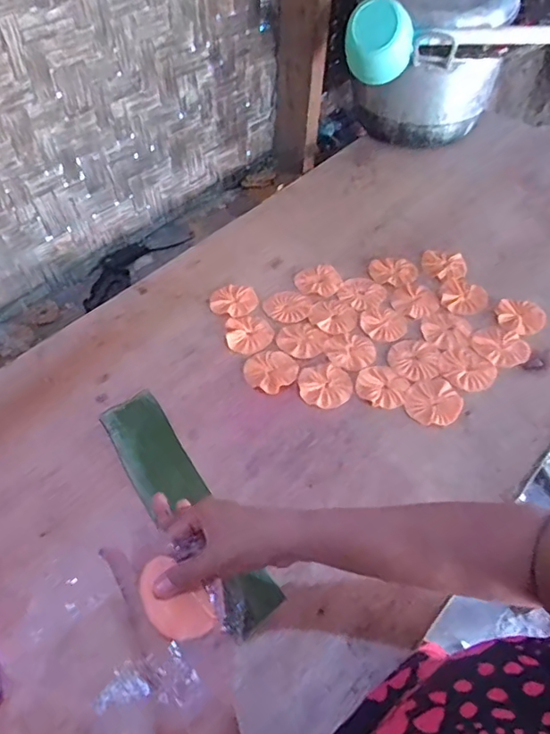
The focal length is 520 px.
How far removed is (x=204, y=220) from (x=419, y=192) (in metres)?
0.447

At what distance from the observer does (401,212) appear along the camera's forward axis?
96.4 centimetres

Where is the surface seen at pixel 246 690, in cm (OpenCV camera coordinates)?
(-2.7, 30.5, 48.9)

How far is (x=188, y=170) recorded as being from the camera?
3.527ft

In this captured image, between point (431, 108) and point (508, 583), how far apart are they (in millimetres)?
937

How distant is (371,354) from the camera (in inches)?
30.33

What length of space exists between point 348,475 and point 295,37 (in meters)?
0.871

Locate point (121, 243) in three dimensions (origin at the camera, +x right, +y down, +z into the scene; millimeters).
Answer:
(-306, -247, 1037)

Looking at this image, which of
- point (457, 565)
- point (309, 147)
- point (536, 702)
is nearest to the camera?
point (536, 702)

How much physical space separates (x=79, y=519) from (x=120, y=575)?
176 mm

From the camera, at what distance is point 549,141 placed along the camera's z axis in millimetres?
1063

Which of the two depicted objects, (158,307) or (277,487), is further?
(158,307)

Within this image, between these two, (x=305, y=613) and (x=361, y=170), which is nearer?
(x=305, y=613)

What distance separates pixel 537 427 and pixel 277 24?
89.4 centimetres

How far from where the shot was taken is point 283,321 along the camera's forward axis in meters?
0.812

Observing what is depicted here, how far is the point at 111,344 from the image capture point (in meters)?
0.793

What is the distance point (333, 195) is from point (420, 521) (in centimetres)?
72.8

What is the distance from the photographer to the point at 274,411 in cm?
70.9

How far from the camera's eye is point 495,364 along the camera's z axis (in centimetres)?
76.5

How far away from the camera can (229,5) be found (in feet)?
3.058

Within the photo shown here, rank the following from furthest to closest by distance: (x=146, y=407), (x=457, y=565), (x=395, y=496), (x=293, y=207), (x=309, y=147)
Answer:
1. (x=309, y=147)
2. (x=293, y=207)
3. (x=146, y=407)
4. (x=395, y=496)
5. (x=457, y=565)

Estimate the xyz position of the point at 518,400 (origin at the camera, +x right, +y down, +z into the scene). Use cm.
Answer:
(33.7, 4.6, 71.9)

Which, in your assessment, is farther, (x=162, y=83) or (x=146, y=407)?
(x=162, y=83)
